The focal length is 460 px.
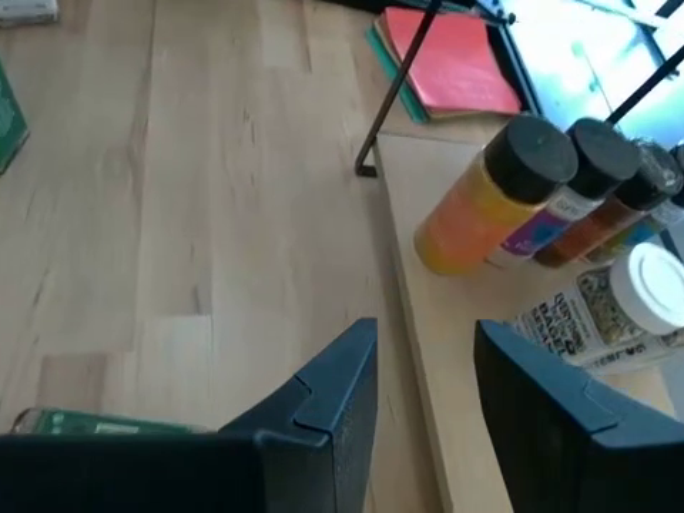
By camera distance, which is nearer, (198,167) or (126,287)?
(126,287)

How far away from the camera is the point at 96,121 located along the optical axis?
13.38 inches

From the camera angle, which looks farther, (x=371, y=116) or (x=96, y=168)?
(x=371, y=116)

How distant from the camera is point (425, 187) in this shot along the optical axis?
342 millimetres

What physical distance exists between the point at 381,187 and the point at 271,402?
0.932 feet

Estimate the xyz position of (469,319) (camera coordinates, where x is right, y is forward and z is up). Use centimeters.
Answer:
(8.5, 30.0, -4.2)

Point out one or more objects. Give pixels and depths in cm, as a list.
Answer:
- low light-wood shelf (452, 362): 28.2 cm

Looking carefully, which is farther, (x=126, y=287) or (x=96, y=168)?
(x=96, y=168)

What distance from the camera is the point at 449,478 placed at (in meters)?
0.249

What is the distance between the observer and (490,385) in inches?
3.55

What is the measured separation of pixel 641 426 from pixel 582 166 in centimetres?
21.5

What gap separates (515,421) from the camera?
0.257 ft

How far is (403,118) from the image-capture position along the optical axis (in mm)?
435

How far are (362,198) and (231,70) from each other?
15.6 cm

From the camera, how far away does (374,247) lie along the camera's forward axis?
359 millimetres

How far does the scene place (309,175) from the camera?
37.3 cm

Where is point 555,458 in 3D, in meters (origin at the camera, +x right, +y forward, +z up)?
(0.031, 0.064, -0.029)

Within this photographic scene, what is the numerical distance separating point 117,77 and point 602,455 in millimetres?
400
